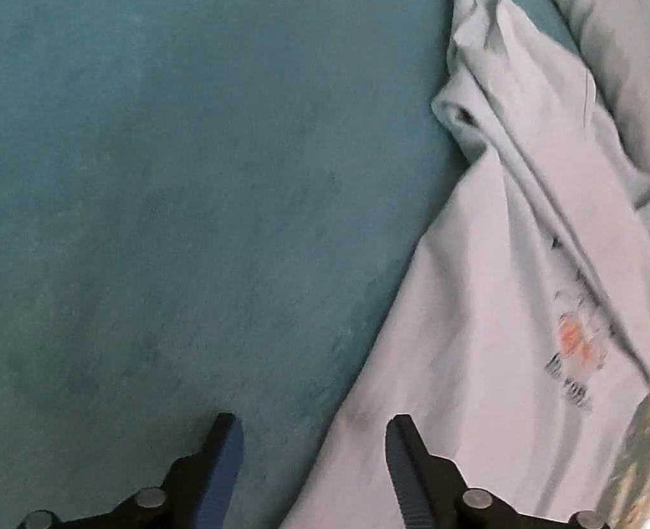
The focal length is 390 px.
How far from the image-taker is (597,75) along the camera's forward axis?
0.289 meters

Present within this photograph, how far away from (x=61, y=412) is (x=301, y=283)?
91 millimetres

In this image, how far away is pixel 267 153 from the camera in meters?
0.131

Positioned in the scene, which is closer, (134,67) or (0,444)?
(0,444)

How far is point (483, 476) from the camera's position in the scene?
0.530 feet

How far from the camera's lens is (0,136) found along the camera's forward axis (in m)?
0.087

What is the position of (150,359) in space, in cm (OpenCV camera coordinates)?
(-5.4, 2.8, 10.9)

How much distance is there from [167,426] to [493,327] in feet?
0.471

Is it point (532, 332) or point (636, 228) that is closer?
point (532, 332)

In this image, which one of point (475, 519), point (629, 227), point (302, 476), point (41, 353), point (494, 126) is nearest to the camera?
point (475, 519)

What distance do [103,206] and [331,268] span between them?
0.080 metres

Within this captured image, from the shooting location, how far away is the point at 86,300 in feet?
0.330

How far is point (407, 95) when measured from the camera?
0.164m

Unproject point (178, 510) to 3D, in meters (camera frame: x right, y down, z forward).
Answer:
(-0.031, 0.051, 0.066)

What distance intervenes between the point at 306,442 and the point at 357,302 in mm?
55

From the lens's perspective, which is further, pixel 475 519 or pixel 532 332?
pixel 532 332

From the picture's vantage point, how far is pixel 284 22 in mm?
137

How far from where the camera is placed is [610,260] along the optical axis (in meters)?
0.245

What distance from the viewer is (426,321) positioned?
14.9cm

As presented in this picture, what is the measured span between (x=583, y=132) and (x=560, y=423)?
0.690ft

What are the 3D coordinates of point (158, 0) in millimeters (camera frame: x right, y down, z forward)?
(-60, -101, 113)

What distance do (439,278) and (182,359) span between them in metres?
0.101

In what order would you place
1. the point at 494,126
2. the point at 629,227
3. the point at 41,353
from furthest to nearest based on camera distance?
the point at 629,227 > the point at 494,126 > the point at 41,353
